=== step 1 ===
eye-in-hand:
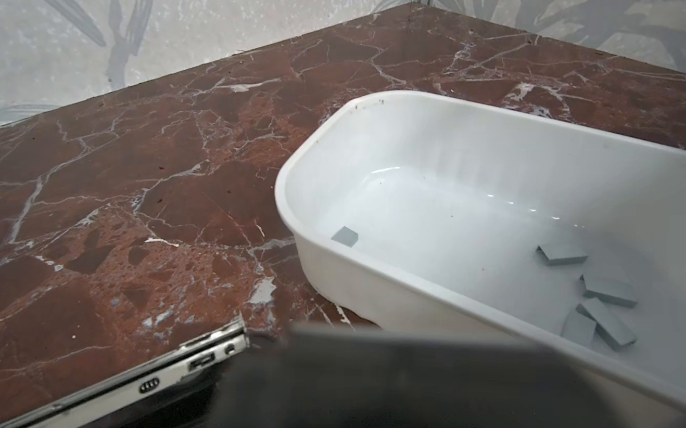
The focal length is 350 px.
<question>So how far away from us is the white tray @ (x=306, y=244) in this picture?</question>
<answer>about 181 millimeters</answer>
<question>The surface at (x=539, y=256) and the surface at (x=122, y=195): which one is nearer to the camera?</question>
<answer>the surface at (x=539, y=256)</answer>
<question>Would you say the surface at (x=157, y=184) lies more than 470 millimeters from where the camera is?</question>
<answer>no</answer>
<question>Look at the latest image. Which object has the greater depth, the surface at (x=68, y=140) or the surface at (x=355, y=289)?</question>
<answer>the surface at (x=68, y=140)</answer>
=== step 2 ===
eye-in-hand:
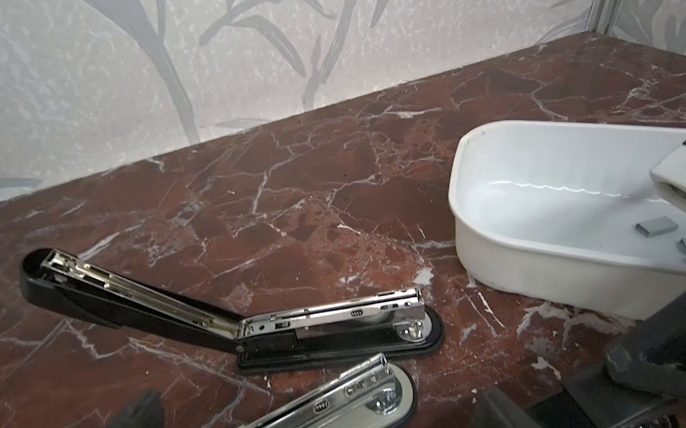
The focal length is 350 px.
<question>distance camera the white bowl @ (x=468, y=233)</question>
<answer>about 271 millimeters</answer>
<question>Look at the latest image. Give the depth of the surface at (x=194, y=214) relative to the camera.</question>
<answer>about 410 millimeters</answer>
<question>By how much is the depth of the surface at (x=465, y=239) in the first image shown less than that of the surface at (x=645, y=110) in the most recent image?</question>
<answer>217 millimeters</answer>
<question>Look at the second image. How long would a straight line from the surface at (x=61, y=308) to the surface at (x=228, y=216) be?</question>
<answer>about 206 millimeters</answer>
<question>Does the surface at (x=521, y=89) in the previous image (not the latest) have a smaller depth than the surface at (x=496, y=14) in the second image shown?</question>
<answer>yes</answer>
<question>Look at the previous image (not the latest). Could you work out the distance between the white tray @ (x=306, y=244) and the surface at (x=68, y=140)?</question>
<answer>about 325 millimeters</answer>
